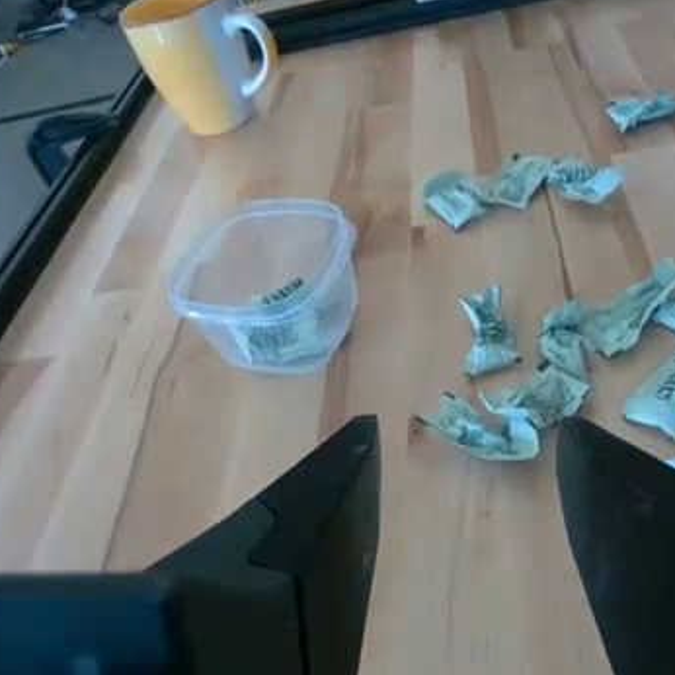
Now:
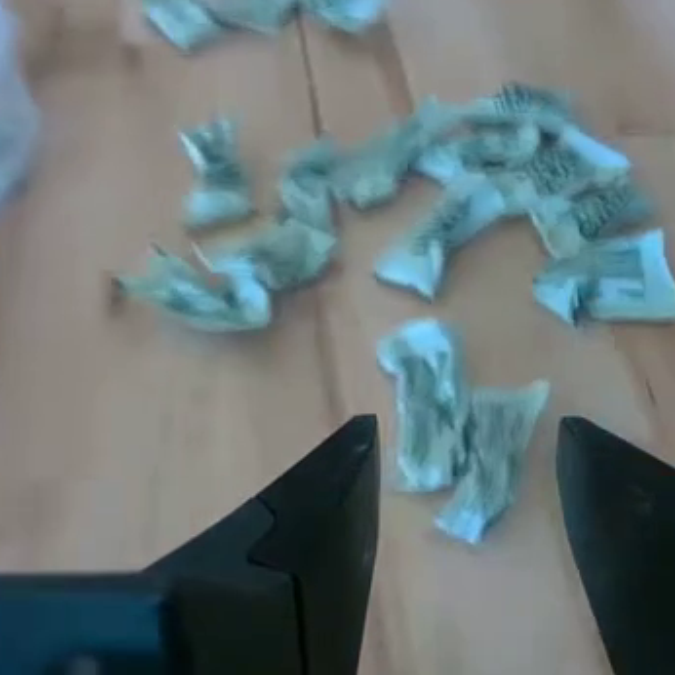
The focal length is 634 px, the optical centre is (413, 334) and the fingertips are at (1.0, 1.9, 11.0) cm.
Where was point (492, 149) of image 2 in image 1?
out of view
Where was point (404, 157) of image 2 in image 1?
[645, 311]
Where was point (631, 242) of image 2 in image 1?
out of view
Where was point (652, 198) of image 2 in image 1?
out of view
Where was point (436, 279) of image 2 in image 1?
out of view
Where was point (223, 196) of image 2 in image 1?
[494, 349]
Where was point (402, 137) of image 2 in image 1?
[642, 294]
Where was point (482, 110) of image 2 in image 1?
out of view
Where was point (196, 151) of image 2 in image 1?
[471, 312]
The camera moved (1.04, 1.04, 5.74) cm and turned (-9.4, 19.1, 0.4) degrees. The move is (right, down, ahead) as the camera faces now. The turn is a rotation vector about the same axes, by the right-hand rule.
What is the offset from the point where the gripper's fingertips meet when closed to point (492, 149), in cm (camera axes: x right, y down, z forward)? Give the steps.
In image 1: out of view, so can't triangulate
Depth by eye ≈ 26.0 cm
Right of the camera = (x - centre x) * depth / focal length = (492 - 413) * 26.0 / 634 = 3.2 cm
Down from the camera = (y - centre y) * depth / focal length = (149 - 334) * 26.0 / 634 = -7.6 cm
Offset = (right, down, depth) - fingertips = (3.2, -7.6, 26.0) - (1.0, 1.9, 11.0) = (2.2, -9.5, 15.0) cm
Between the fingers? no
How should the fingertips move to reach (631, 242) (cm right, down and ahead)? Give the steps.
In image 1: out of view, so can't triangulate
Depth by eye ≈ 23.5 cm
Right of the camera = (x - centre x) * depth / focal length = (631 - 413) * 23.5 / 634 = 8.1 cm
Down from the camera = (y - centre y) * depth / focal length = (242 - 334) * 23.5 / 634 = -3.4 cm
Offset = (right, down, depth) - fingertips = (8.1, -3.4, 23.5) - (1.0, 1.9, 11.0) = (7.1, -5.3, 12.5) cm
Between the fingers? no
